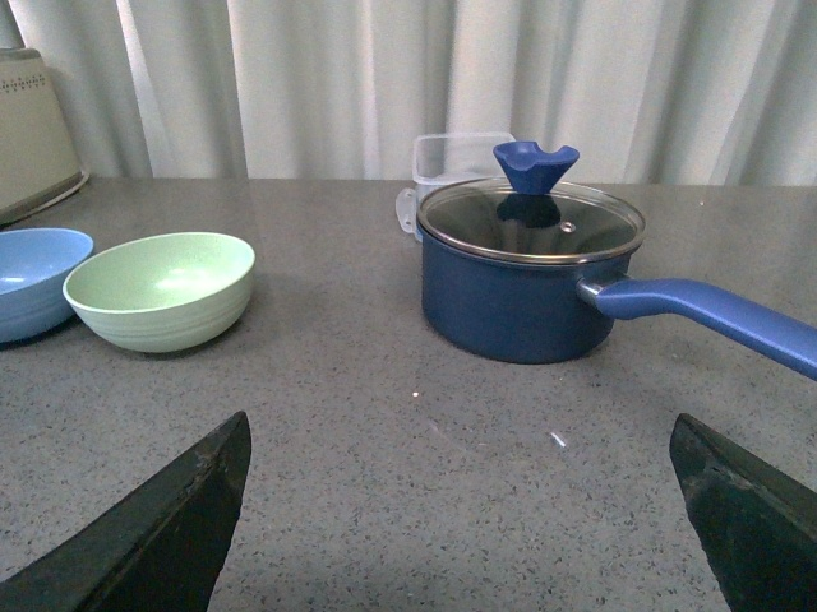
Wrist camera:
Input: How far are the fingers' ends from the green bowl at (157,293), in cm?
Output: 41.1 cm.
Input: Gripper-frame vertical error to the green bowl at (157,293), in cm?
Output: Down 13.7 cm.
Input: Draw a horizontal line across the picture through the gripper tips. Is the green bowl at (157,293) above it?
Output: Yes.
